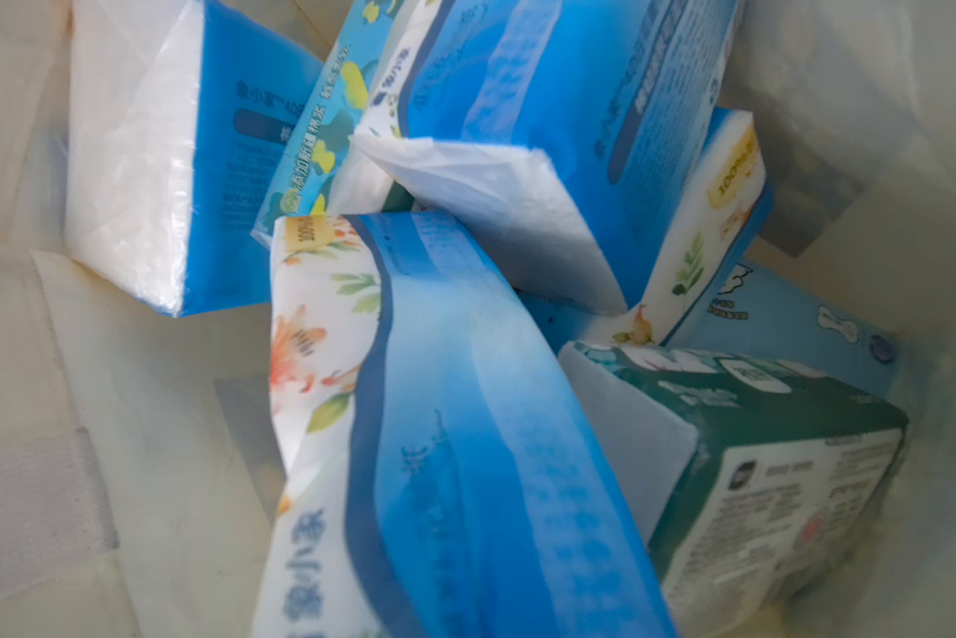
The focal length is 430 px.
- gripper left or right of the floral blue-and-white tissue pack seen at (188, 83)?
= right
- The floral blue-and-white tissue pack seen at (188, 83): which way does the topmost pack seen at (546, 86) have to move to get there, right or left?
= left
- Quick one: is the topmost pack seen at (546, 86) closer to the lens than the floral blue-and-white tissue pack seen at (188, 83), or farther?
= closer
